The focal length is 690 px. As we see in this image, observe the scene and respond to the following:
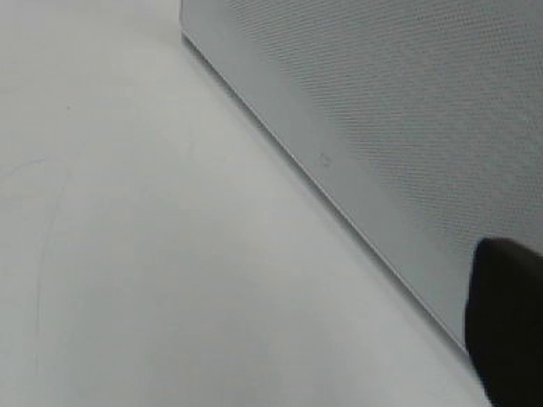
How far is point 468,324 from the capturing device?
13.1 cm

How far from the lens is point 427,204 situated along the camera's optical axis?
377 millimetres

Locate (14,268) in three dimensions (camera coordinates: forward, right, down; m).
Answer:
(0.400, -0.151, 0.039)

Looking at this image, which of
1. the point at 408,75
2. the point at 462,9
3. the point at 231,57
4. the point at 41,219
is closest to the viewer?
the point at 462,9

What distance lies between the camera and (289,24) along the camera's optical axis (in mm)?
408

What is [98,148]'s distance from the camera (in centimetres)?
46.1

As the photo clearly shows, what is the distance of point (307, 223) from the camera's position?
0.45 meters

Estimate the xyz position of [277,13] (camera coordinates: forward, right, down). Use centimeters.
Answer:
(41.4, 0.4, -11.6)

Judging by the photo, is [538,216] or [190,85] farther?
[190,85]

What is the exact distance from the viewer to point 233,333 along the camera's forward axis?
1.308 feet

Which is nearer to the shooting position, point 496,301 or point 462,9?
point 496,301

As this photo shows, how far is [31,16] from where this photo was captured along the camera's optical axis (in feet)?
1.74

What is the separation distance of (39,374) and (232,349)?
4.13 inches

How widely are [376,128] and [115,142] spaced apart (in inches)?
7.25

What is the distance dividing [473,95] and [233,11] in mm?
195

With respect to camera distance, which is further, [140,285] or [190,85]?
[190,85]

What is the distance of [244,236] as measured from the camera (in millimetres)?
438

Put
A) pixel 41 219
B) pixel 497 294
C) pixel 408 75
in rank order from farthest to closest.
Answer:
pixel 41 219
pixel 408 75
pixel 497 294

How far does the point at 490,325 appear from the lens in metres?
0.12

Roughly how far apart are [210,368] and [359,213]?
5.28 inches

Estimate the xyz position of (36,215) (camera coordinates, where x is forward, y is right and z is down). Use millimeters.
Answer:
(423, -147, 8)

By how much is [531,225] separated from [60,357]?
24.6 cm

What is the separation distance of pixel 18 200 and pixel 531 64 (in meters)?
0.30
